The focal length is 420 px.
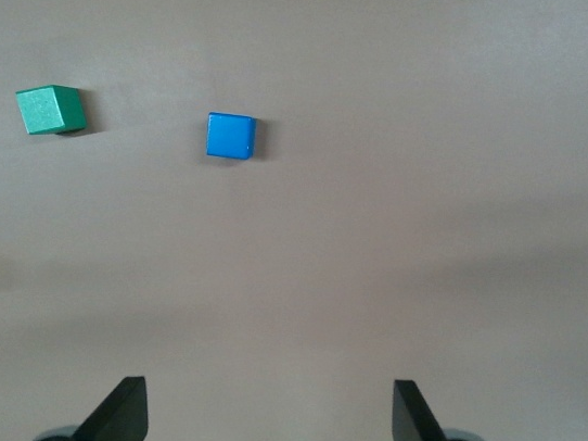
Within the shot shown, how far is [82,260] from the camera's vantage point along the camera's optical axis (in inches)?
23.24

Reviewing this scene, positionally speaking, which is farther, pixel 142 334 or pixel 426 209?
pixel 142 334

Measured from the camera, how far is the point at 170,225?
57.1cm

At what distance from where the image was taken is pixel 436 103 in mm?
517

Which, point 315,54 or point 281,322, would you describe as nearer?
point 315,54

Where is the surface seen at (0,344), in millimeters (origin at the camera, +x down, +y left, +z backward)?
(187, 442, -628)

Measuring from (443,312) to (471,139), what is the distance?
0.768 ft

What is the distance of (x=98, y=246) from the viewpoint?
23.00 inches

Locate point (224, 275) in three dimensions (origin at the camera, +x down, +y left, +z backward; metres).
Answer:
(0.076, 0.097, -0.582)

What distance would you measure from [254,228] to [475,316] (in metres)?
0.329

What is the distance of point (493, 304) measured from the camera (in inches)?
22.29

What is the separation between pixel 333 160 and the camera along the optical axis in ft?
1.770

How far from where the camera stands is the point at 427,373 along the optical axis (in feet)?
1.948

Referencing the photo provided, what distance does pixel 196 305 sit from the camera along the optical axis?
0.594 m

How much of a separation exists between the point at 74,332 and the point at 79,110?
12.57 inches

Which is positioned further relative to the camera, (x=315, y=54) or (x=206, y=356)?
(x=206, y=356)

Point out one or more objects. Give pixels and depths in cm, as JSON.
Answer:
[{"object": "blue cube", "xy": [231, 136], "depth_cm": 49.4}]

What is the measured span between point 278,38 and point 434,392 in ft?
1.736
